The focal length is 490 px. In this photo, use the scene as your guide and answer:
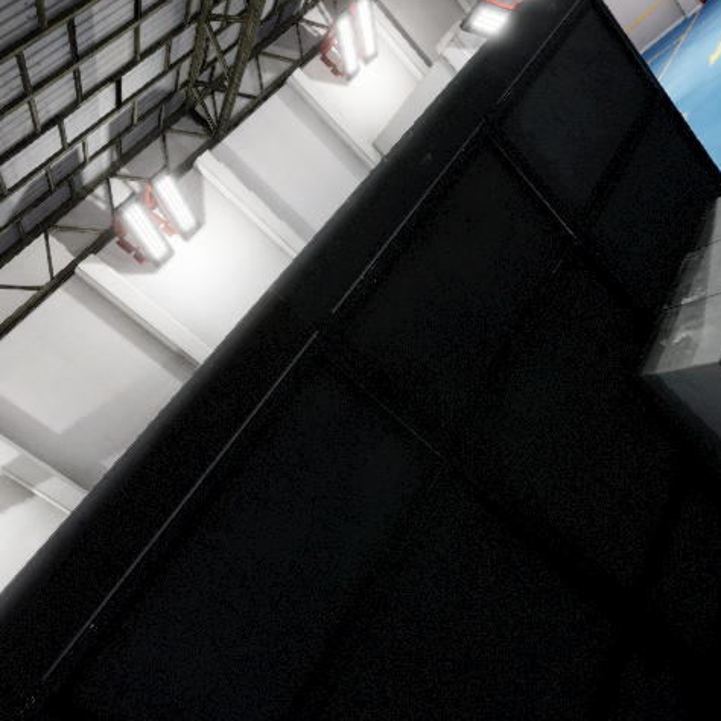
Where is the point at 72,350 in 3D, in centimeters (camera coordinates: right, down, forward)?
(-628, -16, 1072)

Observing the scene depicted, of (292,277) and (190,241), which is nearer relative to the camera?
(292,277)

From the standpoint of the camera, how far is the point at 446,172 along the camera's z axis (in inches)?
125

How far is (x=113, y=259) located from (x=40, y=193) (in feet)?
5.97

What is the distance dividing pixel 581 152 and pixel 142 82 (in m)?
9.95

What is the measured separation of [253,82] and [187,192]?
3.96 meters

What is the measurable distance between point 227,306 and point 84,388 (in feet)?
12.3

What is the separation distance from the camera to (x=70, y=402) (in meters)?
10.5

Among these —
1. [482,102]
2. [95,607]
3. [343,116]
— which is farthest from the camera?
[343,116]

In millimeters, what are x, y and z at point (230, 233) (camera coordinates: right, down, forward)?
(-3341, -3175, 12867)

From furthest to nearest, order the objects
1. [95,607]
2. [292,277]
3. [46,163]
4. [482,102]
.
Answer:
1. [46,163]
2. [482,102]
3. [292,277]
4. [95,607]

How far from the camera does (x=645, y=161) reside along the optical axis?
168 inches

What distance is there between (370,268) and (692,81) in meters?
15.5

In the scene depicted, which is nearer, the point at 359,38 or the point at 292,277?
the point at 292,277

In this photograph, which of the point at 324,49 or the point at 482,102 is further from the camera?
the point at 324,49

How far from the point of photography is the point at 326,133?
14.8m

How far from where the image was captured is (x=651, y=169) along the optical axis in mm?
4295

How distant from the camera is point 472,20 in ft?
32.8

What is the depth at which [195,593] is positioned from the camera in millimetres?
2092

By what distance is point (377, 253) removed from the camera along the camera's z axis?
282cm

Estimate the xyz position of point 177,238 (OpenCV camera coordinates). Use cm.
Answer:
(-448, -291, 1225)

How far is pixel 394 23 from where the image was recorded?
16820 millimetres

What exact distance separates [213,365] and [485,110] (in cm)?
255
